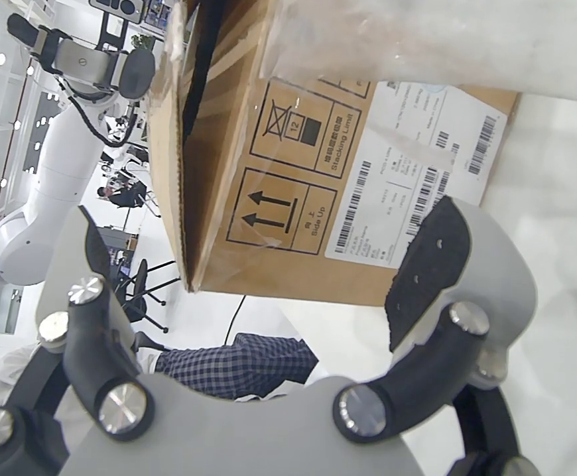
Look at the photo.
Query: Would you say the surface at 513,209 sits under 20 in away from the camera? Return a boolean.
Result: True
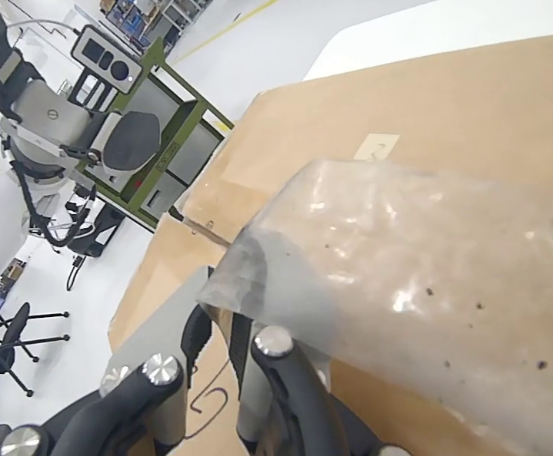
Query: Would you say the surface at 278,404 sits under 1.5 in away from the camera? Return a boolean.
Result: False
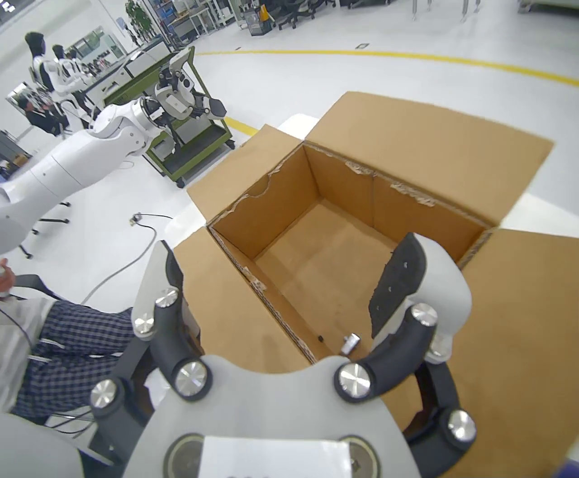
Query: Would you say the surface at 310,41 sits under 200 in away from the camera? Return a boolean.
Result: True
